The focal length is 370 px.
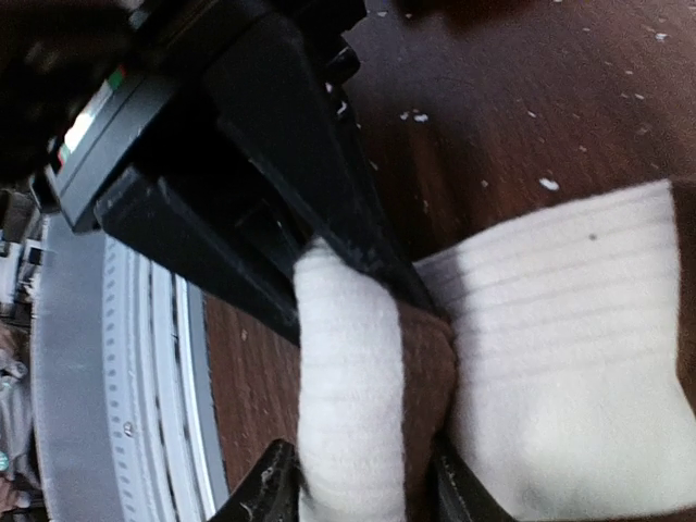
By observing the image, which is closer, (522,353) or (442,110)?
(522,353)

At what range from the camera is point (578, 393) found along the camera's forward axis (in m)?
0.075

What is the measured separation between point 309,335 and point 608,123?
10.1cm

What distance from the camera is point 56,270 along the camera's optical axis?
388 millimetres

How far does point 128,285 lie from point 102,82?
0.622 ft

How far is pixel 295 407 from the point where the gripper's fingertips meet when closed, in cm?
4.1

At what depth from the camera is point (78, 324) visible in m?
0.284

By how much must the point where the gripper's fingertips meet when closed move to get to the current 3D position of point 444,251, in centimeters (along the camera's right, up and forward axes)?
(2.5, 5.7, 1.4)

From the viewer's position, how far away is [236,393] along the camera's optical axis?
0.475 ft

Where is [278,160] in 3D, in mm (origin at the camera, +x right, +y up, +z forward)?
(-14, 19, 68)

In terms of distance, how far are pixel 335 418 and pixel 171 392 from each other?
0.142 m

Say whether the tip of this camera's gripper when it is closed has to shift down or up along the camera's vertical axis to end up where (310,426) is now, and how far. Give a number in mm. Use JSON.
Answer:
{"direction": "up", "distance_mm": 18}

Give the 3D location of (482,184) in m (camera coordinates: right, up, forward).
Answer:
(0.039, 0.022, 0.104)

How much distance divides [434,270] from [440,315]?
14 millimetres

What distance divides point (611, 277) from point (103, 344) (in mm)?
306

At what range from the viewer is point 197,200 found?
0.079 meters

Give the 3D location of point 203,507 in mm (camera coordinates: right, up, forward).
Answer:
(-74, -124, 145)

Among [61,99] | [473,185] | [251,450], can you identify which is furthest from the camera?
[251,450]

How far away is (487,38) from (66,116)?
133 millimetres

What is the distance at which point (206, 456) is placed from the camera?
0.150 meters

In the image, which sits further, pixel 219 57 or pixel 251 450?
pixel 251 450

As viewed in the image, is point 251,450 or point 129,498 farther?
point 129,498

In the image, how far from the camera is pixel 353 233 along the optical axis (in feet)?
0.250

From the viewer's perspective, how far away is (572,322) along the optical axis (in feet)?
0.262

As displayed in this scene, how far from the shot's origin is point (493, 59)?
109 millimetres

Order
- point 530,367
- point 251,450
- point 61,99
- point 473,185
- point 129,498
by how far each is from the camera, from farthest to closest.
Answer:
1. point 129,498
2. point 251,450
3. point 473,185
4. point 530,367
5. point 61,99

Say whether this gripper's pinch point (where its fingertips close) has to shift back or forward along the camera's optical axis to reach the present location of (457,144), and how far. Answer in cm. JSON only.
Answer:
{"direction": "forward", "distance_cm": 1.9}
